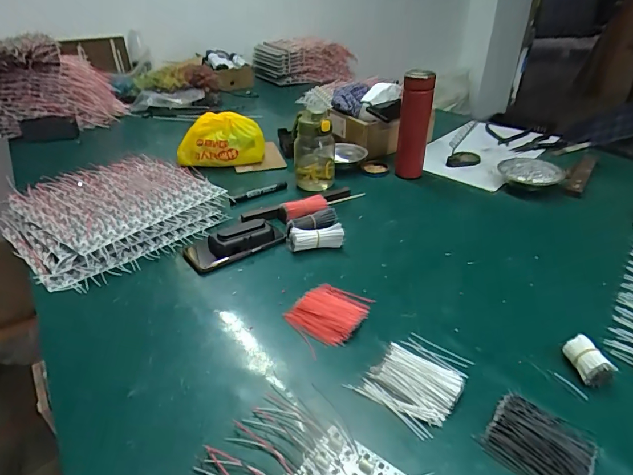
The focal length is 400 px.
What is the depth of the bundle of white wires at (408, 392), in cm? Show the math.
Edge pixels: (369, 368), (445, 420)
Real size ≈ 10.7 cm
Apparent size = √((445 - 369)² + (420 - 368)²) = 92 px
Depth = focal length × real size / apparent size = 400 × 10.7 / 92 = 46.5 cm
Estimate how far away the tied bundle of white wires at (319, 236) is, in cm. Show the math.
Edge pixels: (286, 240), (344, 234)
Real size ≈ 10.1 cm
Apparent size = √((344 - 286)² + (240 - 234)²) = 58 px
Depth = focal length × real size / apparent size = 400 × 10.1 / 58 = 69.7 cm
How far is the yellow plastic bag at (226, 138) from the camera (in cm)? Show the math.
Edge pixels: (178, 147), (265, 146)
Real size ≈ 21.0 cm
Apparent size = √((265 - 178)² + (147 - 146)²) = 87 px
Depth = focal length × real size / apparent size = 400 × 21.0 / 87 = 96.6 cm
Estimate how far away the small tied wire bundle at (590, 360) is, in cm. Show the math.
Edge pixels: (567, 341), (606, 381)
Real size ≈ 6.6 cm
Apparent size = √((606 - 567)² + (381 - 341)²) = 56 px
Depth = focal length × real size / apparent size = 400 × 6.6 / 56 = 47.1 cm
